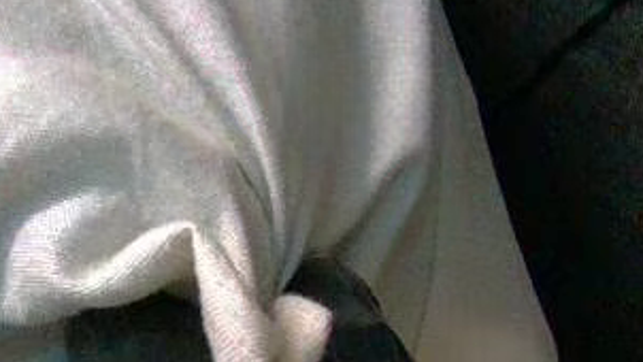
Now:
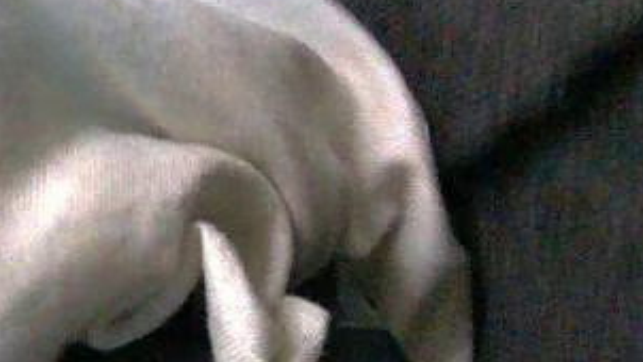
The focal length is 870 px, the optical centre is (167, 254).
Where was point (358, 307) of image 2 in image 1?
on the gripper
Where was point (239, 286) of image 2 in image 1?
moved
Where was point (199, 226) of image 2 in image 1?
moved
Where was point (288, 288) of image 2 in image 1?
on the gripper
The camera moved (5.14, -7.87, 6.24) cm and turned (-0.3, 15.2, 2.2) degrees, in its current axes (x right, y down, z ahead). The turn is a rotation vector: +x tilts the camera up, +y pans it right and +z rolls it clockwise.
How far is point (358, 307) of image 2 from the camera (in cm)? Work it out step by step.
Same point in image 1: it moves with the camera, so can't triangulate
Depth by eye ≈ 7.7 cm
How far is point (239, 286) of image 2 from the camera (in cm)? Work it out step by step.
Same point in image 1: it moved, so can't triangulate
Depth by eye ≈ 6.5 cm
